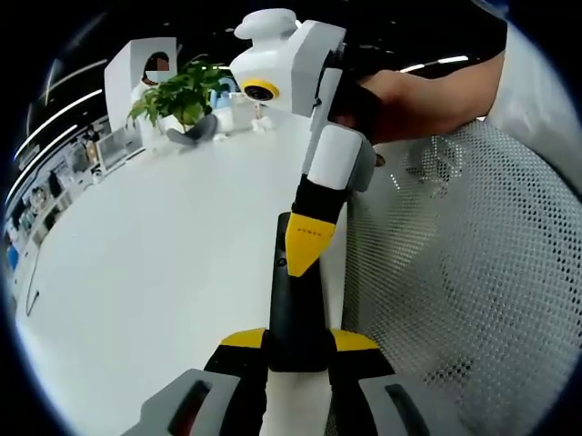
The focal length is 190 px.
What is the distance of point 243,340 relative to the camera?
86mm

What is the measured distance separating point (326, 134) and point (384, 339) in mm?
146

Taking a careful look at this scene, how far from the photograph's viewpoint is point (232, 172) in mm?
313

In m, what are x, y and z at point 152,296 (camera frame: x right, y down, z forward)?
(-0.144, 0.060, 0.137)

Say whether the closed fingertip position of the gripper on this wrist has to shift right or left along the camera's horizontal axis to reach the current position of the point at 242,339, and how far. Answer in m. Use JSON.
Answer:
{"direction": "left", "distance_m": 0.029}

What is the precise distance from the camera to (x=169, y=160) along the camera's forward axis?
0.421 m

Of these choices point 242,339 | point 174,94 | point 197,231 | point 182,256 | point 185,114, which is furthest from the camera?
point 185,114

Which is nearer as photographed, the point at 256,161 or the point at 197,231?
the point at 197,231

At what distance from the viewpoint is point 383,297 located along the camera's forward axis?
147 millimetres

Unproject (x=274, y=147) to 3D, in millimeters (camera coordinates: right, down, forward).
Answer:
(-62, -195, 400)

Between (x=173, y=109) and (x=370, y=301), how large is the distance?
28.20 inches

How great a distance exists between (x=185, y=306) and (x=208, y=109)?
0.644 metres

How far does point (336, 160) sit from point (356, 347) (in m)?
0.091

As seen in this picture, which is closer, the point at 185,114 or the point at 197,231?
the point at 197,231

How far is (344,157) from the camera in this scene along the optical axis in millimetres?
82

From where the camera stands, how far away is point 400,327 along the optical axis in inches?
4.76

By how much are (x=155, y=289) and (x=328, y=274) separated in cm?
16.9

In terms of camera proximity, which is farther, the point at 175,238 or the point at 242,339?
the point at 175,238

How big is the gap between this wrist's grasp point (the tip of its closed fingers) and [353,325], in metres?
0.062

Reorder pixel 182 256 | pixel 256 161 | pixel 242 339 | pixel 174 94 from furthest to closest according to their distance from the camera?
pixel 174 94
pixel 256 161
pixel 182 256
pixel 242 339

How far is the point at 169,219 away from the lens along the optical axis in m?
0.221

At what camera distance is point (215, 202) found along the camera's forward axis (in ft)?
0.804

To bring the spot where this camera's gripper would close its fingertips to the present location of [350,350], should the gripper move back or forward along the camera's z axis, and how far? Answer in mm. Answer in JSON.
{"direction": "back", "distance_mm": 45}

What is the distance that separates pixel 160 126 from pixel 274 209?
667mm

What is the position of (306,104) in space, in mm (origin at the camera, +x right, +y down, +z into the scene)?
(4, -92, 114)

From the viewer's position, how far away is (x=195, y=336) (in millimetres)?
116

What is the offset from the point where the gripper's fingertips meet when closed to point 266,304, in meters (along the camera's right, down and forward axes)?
(-0.024, 0.004, 0.016)
